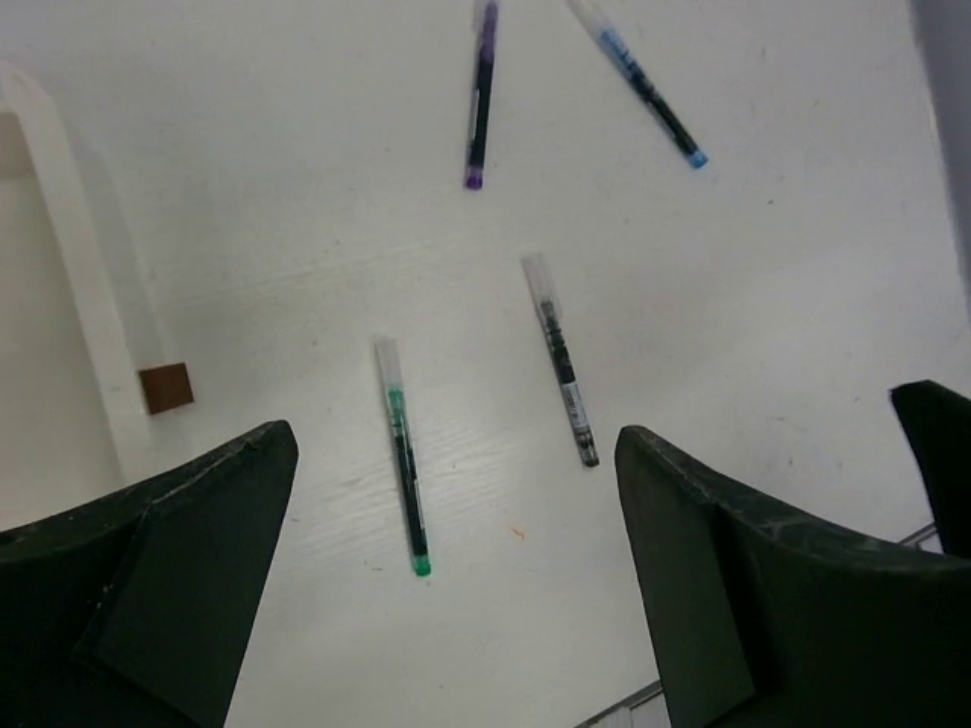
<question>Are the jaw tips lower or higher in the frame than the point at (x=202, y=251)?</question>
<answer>Lower</answer>
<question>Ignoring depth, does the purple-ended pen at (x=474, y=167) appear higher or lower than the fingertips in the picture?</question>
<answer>Higher</answer>
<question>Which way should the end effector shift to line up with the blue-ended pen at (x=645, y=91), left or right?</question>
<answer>Right</answer>
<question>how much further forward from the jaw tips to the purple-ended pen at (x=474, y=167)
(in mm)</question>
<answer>Roughly 239 millimeters</answer>
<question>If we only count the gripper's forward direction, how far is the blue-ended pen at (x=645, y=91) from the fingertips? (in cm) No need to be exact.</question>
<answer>Roughly 31 centimeters</answer>
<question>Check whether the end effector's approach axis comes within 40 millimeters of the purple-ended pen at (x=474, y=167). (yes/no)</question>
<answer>No</answer>
